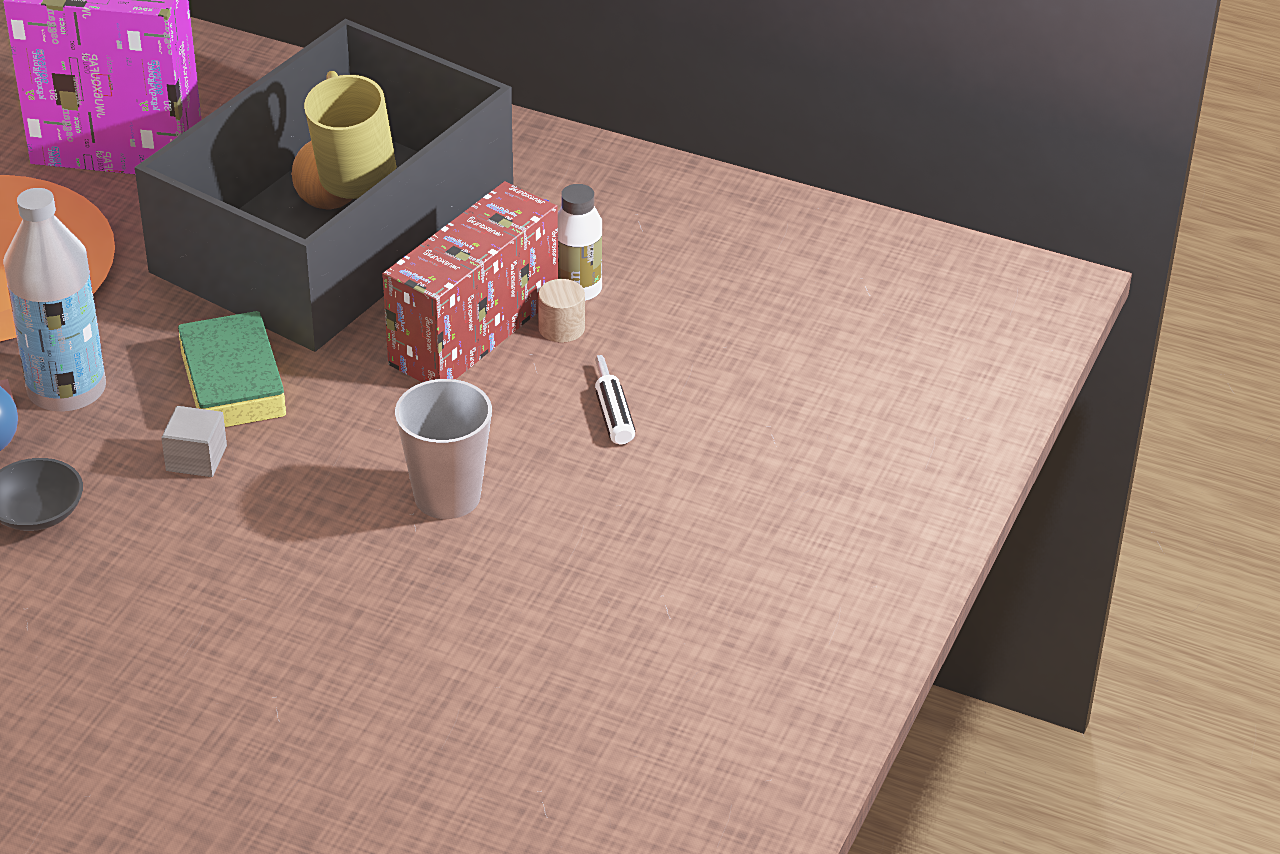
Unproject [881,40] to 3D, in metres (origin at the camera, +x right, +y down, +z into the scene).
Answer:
(0.237, -0.380, 2.668)

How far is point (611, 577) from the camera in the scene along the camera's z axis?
7.316ft

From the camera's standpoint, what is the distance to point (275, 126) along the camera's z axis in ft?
8.501

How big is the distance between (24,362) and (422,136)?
493mm

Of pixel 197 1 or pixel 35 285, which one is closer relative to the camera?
pixel 35 285

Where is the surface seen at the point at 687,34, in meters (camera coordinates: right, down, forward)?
(0.048, -0.400, 2.763)

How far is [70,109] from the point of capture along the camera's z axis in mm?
2596

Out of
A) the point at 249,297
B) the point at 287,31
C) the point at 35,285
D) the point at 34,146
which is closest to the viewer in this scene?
the point at 35,285

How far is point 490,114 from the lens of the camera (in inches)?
99.83

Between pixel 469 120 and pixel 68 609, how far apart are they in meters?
0.614

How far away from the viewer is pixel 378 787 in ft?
6.749

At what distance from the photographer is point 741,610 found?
86.76 inches

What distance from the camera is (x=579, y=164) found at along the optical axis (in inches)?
104.74

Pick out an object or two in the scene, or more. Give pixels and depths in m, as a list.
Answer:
- screwdriver (613,405): 2.358 m
- bottle (580,239): 2.453 m

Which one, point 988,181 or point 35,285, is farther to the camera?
point 988,181

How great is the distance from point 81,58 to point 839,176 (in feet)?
2.541

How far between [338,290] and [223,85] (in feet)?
1.377

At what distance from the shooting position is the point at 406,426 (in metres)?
2.260
